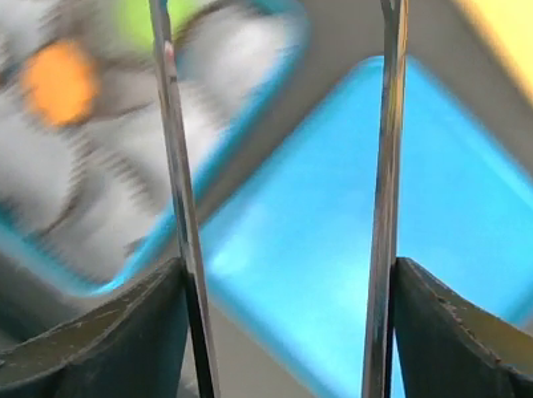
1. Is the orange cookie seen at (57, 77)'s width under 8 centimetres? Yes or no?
Yes
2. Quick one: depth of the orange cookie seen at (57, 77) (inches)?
11.2 inches
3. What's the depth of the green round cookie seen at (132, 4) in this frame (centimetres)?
29.3 centimetres
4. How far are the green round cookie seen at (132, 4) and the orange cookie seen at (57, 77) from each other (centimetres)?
5.8 centimetres
